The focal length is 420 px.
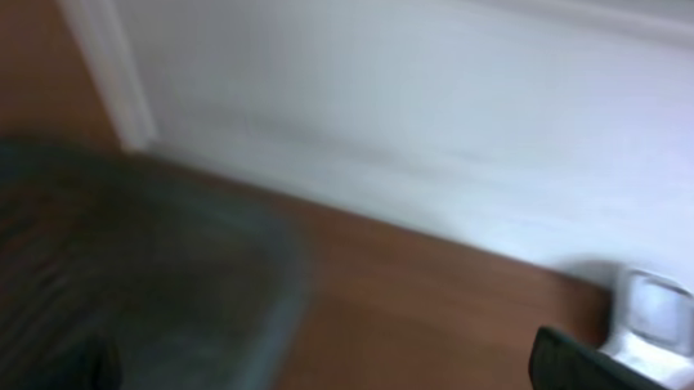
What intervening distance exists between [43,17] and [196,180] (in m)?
0.300

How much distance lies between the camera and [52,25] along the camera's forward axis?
517 millimetres

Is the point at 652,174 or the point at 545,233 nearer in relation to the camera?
the point at 652,174

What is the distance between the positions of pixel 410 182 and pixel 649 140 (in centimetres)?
28.3

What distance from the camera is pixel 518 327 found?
591mm

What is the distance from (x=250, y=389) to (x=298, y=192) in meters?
0.319

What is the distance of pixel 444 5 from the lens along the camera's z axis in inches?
16.80

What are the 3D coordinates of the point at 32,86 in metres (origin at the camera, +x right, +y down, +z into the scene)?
(-0.412, -0.142, 0.528)

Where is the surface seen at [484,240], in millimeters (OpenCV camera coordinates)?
(214, 70, 660)

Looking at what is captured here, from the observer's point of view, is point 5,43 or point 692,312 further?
point 692,312

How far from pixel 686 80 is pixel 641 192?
0.153 metres

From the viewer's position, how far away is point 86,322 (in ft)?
1.640

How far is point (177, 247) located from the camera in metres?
0.601

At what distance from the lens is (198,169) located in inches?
27.89

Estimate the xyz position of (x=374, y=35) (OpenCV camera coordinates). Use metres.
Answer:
(0.030, -0.177, 0.468)

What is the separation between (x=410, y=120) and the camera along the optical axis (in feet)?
1.759

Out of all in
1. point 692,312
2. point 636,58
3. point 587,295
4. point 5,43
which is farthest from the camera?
point 587,295

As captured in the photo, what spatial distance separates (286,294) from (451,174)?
28.2 centimetres

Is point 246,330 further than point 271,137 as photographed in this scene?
No

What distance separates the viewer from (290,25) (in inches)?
19.09

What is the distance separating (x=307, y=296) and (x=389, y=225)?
184 mm

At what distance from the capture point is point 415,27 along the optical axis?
0.450 m

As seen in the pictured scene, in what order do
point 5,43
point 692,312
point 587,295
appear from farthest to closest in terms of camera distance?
point 587,295 → point 692,312 → point 5,43
